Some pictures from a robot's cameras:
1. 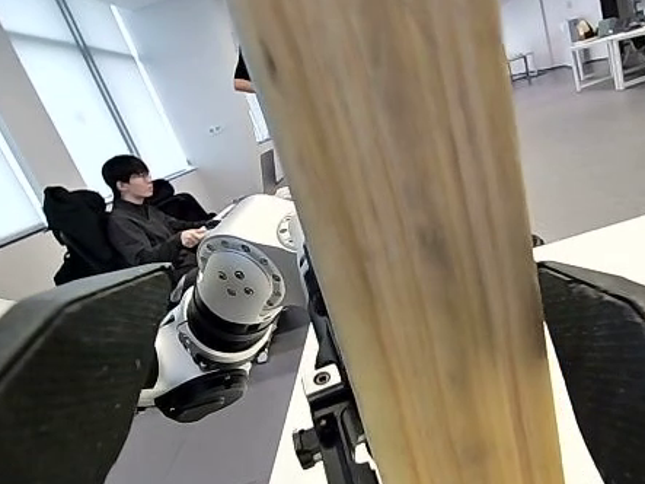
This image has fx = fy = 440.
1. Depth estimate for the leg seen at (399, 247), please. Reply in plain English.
The distance between the lens and the leg seen at (399, 247) is 7.7 cm.
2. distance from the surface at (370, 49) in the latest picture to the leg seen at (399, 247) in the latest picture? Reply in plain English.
Measured point to point, the surface at (370, 49) in the latest picture and the leg seen at (399, 247) in the latest picture are 3.2 cm apart.
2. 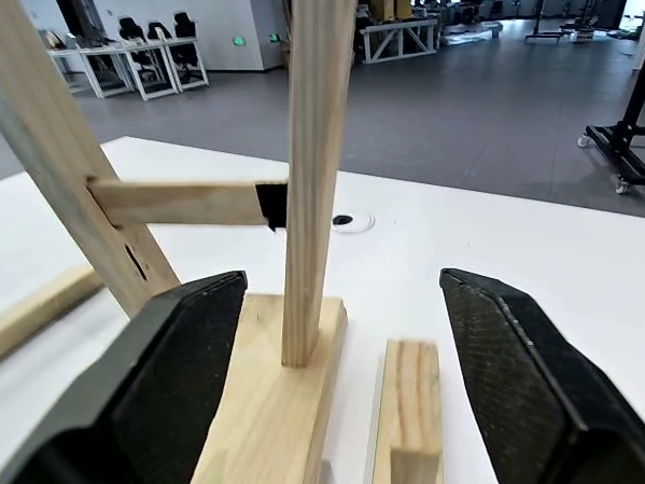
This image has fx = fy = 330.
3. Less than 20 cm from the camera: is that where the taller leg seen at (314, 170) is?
yes
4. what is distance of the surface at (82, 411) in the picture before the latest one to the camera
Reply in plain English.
Relative to the camera, the surface at (82, 411) in the picture before the latest one sits at a depth of 7.0 cm.
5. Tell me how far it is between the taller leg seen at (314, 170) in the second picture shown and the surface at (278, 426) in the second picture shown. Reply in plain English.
Going straight from the taller leg seen at (314, 170) in the second picture shown to the surface at (278, 426) in the second picture shown covers 14.1 cm.
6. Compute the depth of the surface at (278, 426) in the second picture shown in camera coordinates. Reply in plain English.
The camera is separated from the surface at (278, 426) in the second picture shown by 18.0 cm.
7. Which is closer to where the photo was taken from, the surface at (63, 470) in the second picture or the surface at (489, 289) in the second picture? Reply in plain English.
Of the surface at (63, 470) in the second picture and the surface at (489, 289) in the second picture, the camera is closer to the surface at (63, 470) in the second picture.
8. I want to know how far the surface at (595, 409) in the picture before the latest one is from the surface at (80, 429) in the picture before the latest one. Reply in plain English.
The distance of the surface at (595, 409) in the picture before the latest one from the surface at (80, 429) in the picture before the latest one is about 8.8 cm.
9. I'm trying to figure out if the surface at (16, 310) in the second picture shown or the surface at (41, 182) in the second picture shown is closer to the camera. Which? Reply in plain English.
Of the surface at (16, 310) in the second picture shown and the surface at (41, 182) in the second picture shown, nearest the camera position is the surface at (41, 182) in the second picture shown.
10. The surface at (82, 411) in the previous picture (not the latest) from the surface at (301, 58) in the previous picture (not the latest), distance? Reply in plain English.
In the real scene, the surface at (82, 411) in the previous picture (not the latest) and the surface at (301, 58) in the previous picture (not the latest) are separated by 6.4 cm, point to point.
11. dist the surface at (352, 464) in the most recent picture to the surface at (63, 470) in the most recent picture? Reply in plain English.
Going straight from the surface at (352, 464) in the most recent picture to the surface at (63, 470) in the most recent picture covers 17.3 cm.
